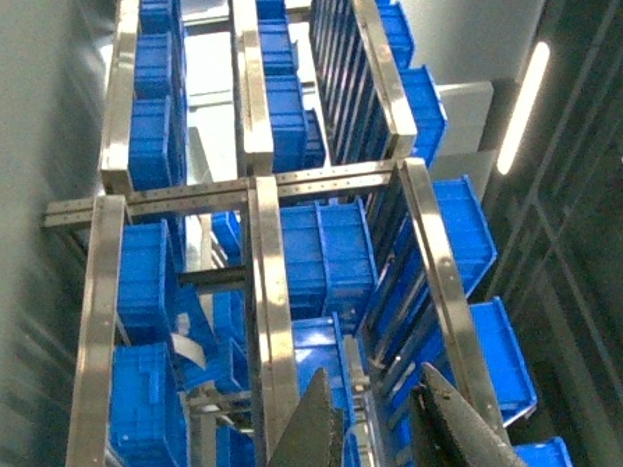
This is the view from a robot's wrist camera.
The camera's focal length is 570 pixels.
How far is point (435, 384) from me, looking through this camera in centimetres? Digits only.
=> 11.6
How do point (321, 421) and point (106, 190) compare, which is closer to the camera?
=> point (321, 421)
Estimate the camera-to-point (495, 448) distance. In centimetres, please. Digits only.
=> 7.6
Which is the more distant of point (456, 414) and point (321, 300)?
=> point (321, 300)
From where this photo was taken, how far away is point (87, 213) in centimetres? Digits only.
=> 204.5
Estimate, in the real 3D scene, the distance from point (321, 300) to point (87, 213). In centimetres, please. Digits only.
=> 92.0
